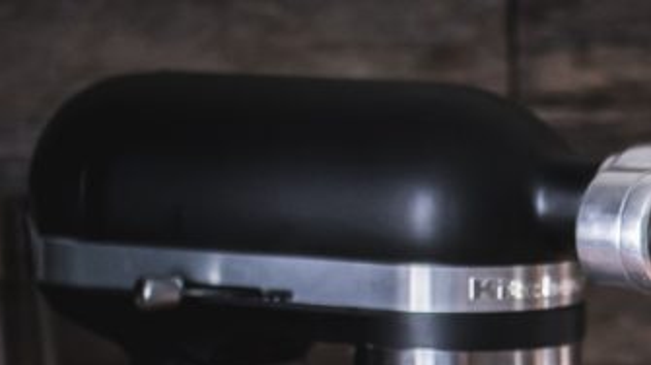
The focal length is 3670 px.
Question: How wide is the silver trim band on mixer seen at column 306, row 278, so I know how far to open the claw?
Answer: That'd be about 2 centimetres.

